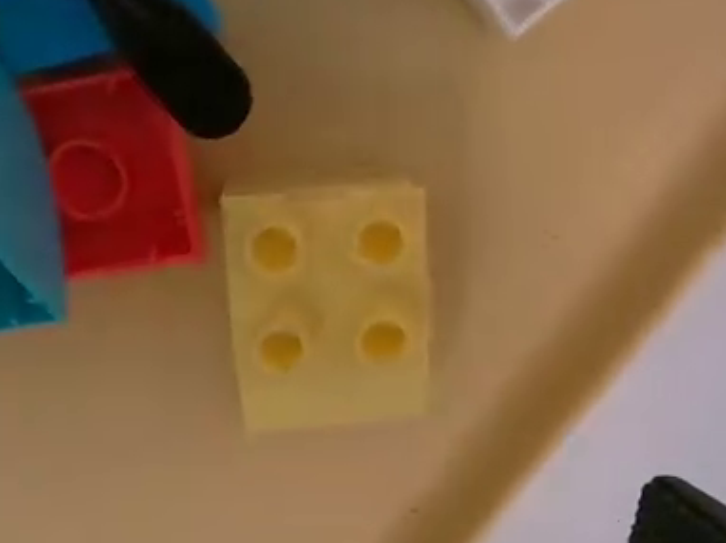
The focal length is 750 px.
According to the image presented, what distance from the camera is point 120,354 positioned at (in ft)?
0.459

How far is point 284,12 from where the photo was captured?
12.7 centimetres

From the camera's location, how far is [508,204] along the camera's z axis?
0.140m

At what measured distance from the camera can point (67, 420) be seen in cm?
14.3

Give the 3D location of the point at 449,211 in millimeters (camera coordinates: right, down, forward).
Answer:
(16, -11, 140)

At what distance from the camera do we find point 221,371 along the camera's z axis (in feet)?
0.471

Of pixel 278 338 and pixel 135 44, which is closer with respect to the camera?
pixel 135 44

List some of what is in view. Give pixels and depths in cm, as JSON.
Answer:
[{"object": "yellow block", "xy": [331, 306], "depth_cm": 12.2}, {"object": "black propeller", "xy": [143, 23], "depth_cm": 10.1}, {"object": "red block", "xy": [109, 168], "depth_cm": 11.9}]

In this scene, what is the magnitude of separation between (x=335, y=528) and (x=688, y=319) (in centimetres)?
8.3

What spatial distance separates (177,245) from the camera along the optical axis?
0.405 ft

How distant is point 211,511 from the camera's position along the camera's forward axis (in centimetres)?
15.2

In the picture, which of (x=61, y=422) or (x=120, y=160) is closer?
(x=120, y=160)

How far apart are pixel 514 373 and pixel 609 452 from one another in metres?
0.029

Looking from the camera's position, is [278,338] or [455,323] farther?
[455,323]

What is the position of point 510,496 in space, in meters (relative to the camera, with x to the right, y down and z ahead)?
(0.030, 0.046, 0.155)

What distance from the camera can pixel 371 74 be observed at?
131 millimetres

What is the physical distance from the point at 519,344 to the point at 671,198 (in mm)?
39

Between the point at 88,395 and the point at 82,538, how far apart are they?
0.033 m
